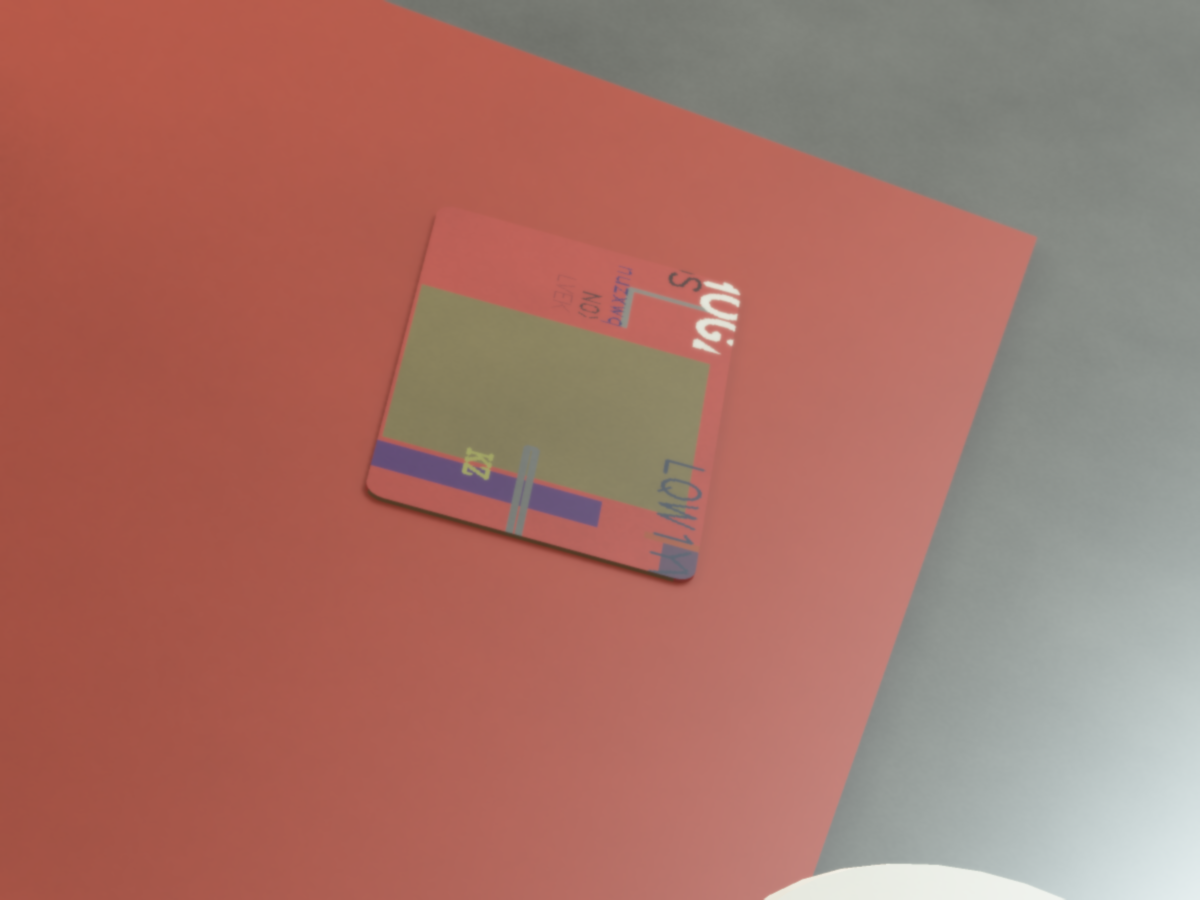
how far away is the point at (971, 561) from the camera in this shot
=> approximately 31.5in
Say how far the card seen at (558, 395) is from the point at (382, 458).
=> approximately 1.5in
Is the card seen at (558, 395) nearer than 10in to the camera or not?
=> no
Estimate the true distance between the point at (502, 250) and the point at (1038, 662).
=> approximately 4.7in
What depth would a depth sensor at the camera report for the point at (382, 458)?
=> approximately 30.5in
